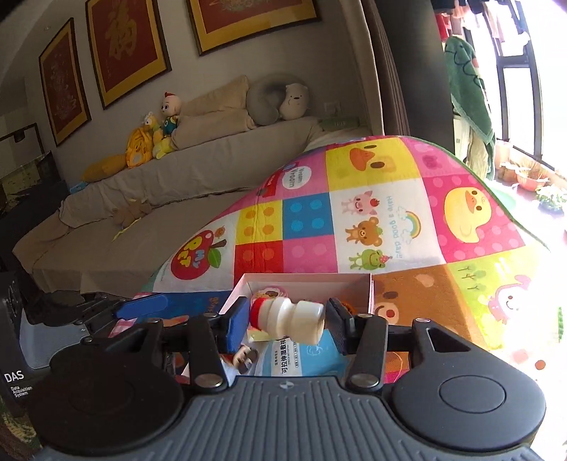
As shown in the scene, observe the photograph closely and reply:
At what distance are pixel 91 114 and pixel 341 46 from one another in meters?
1.871

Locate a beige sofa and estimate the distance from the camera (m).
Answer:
(177, 177), 1.352 m

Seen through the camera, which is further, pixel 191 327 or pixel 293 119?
pixel 293 119

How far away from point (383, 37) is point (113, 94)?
5.796ft

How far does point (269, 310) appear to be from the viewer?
0.147 meters

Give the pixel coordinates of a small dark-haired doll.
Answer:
(245, 355)

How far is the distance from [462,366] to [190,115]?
1.538m

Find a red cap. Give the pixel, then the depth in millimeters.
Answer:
(257, 312), 149 millimeters

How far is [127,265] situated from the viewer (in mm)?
912

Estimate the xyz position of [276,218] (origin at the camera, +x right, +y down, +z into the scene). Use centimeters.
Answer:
(-2.0, -4.4, 54.4)

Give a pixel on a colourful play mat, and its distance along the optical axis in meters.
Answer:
[389, 212], 0.486 meters

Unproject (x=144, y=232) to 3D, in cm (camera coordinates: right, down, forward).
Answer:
(-67.3, -3.7, 112.6)

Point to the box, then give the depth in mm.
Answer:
(308,278), 377 mm

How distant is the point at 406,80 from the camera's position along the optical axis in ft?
2.581

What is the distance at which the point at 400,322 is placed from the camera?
0.335 metres

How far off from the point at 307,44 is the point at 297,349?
4.477 ft

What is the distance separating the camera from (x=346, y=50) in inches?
41.24

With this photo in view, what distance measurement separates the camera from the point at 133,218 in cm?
134.3

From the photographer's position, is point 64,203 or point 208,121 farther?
point 64,203

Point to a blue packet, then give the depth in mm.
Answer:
[301, 358], 279 mm

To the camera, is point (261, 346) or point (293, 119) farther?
point (293, 119)

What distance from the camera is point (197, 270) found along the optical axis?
529 millimetres

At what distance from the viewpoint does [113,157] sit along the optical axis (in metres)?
1.503
